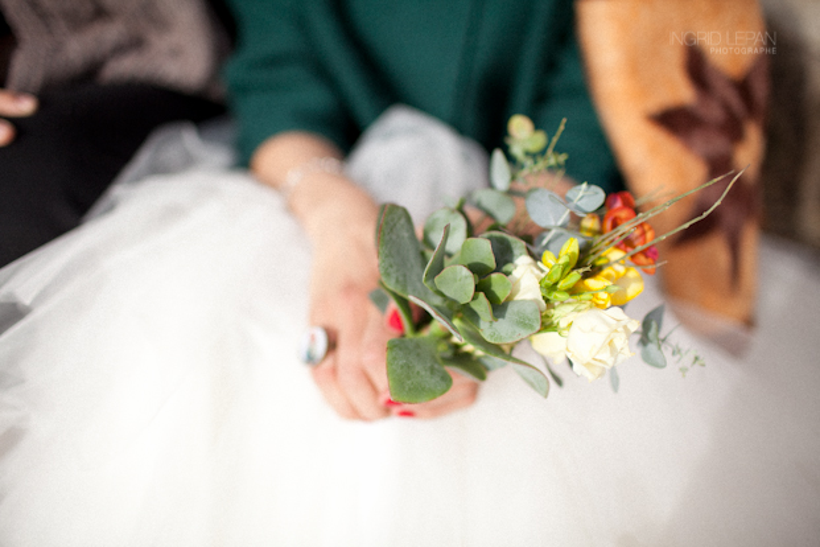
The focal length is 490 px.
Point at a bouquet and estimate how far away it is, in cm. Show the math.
Position in the image: (519, 276)
Endpoints: (384, 311), (738, 176)
Size in pixels = sqrt((738 - 384)^2 + (311 - 176)^2) = 379 px
Actual size: about 23.0 cm
Depth = focal length * actual size / size in pixels = 490 * 23.0 / 379 = 29.7 cm
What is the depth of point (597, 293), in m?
0.271
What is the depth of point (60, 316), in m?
0.397
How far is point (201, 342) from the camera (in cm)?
41.0
